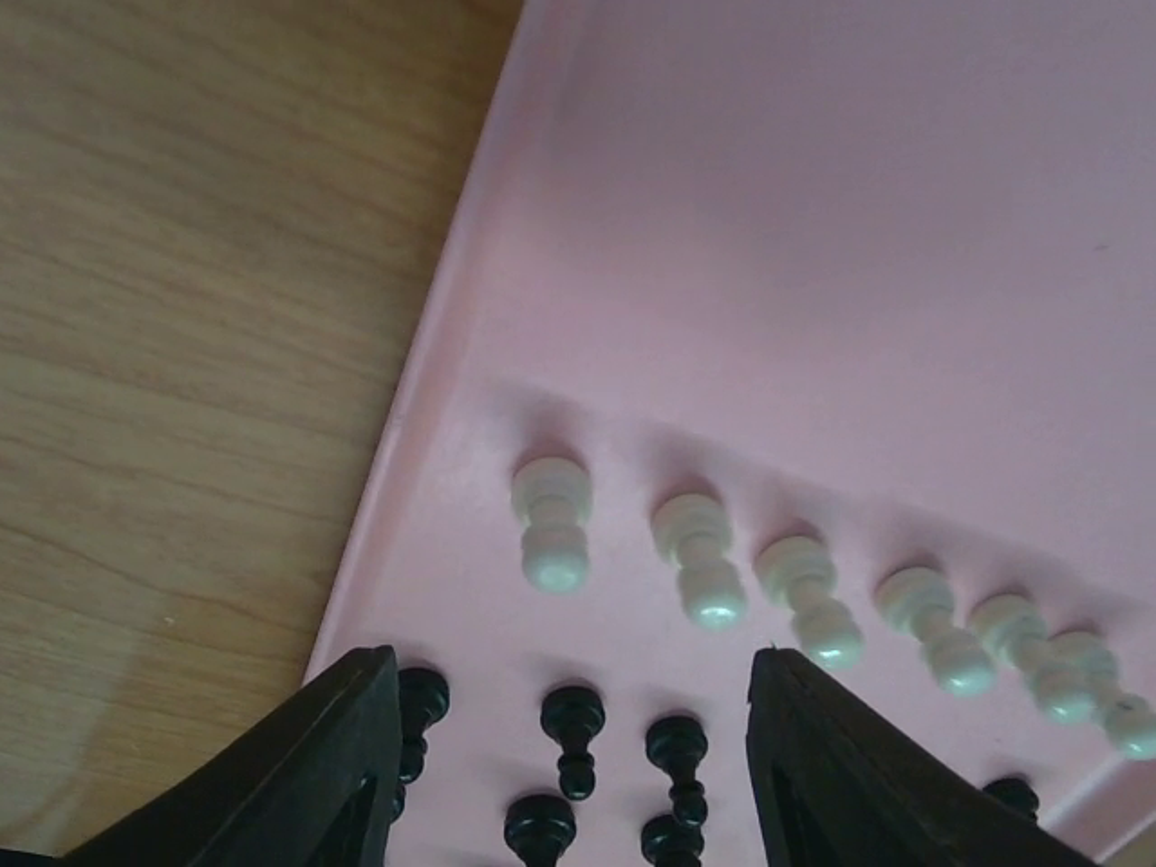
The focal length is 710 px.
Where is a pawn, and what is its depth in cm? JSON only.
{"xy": [913, 600], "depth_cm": 15.2}
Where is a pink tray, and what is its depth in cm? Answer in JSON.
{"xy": [808, 257], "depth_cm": 12.4}
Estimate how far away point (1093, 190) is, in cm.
12.1
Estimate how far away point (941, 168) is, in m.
0.118
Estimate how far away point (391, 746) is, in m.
0.092
